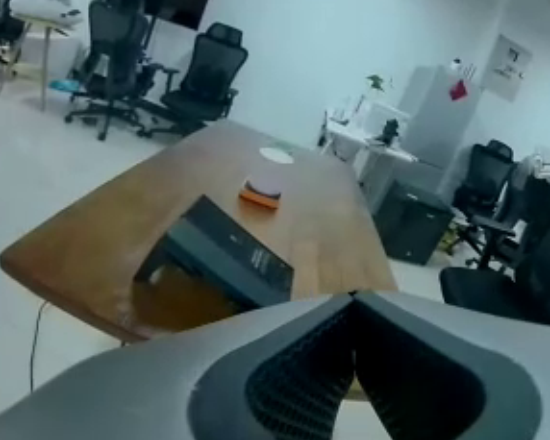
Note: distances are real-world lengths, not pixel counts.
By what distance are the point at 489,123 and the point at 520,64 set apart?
0.658 m

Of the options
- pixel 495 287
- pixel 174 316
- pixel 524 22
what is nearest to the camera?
pixel 174 316

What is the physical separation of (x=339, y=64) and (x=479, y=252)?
2.107m

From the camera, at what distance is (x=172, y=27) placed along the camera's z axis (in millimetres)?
2221

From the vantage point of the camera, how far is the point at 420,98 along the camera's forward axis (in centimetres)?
186.1

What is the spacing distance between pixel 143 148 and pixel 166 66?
0.878 m

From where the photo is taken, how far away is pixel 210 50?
84.52 inches

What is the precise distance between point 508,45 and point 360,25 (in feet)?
4.583

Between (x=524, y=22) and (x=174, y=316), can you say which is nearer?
(x=174, y=316)

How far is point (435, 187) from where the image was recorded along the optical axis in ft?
6.974

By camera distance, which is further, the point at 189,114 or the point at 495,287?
the point at 189,114

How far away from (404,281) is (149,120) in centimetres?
251.3

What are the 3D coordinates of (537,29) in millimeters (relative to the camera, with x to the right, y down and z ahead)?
(2370, -1620, 1556)

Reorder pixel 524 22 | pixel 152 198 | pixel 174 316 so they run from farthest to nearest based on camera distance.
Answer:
1. pixel 524 22
2. pixel 152 198
3. pixel 174 316

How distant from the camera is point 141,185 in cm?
56.2

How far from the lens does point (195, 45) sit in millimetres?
2135

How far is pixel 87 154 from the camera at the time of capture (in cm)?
179.2

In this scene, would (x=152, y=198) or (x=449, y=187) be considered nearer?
(x=152, y=198)

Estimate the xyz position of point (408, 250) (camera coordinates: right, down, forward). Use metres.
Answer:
(0.888, 0.243, 1.877)

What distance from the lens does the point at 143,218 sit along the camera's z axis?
1.602 feet

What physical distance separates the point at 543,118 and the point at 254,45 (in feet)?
9.508

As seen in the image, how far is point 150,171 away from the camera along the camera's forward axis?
61.3 centimetres

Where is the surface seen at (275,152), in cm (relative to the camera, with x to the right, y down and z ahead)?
(-0.1, -15.2, 66.0)
